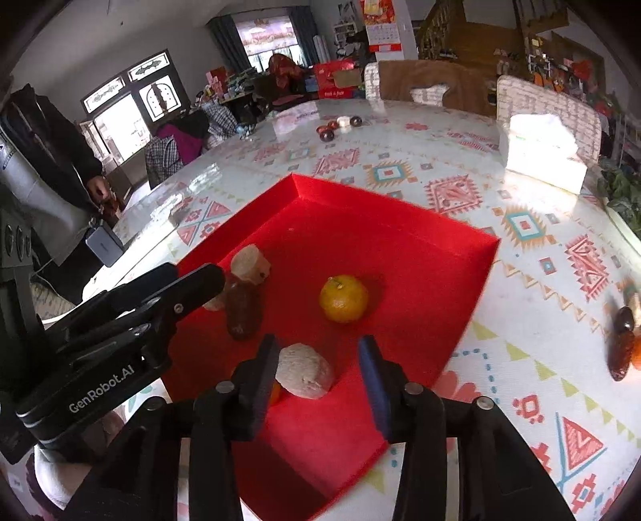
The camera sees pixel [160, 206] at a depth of 45 cm.
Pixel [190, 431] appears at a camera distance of 6 cm.
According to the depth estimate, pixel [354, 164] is 33 cm from the camera.
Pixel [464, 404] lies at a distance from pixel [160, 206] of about 59 cm.
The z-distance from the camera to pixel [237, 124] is 100 cm.
